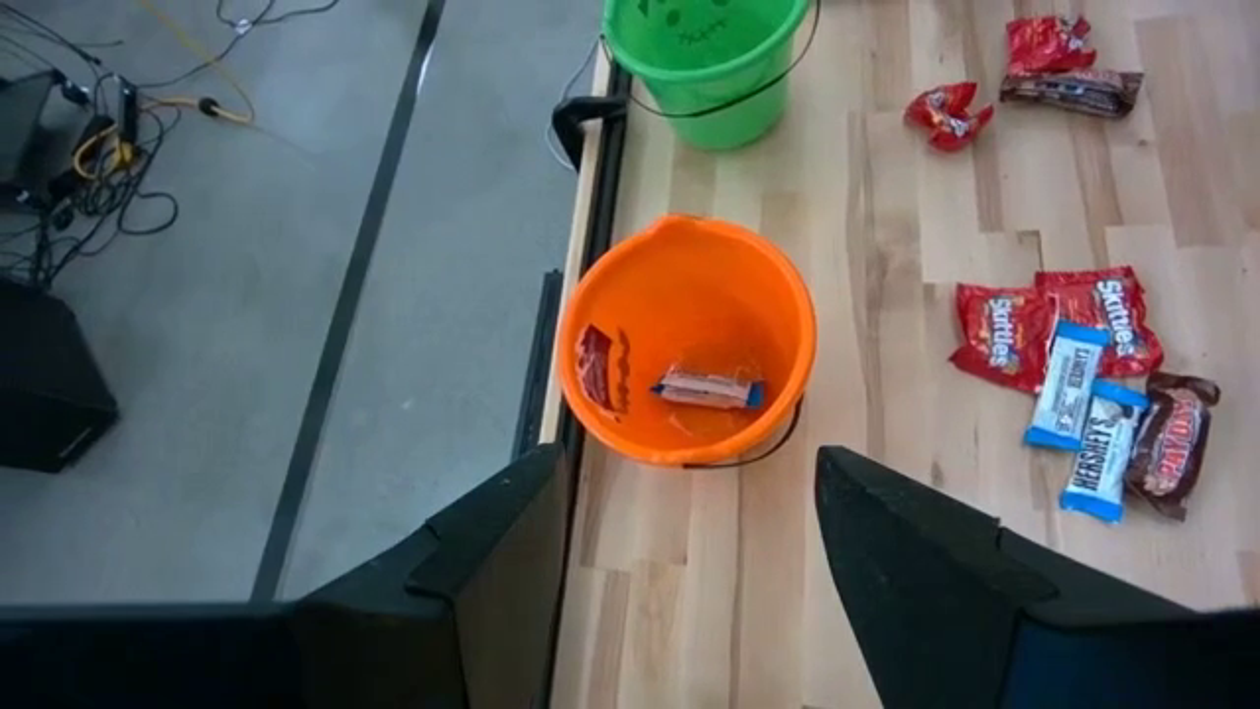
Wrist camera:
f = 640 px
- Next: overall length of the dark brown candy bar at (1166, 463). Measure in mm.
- approx. 90 mm
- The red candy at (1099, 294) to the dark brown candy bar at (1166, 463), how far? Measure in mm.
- approx. 129 mm
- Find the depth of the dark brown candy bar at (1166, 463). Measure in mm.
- approx. 409 mm
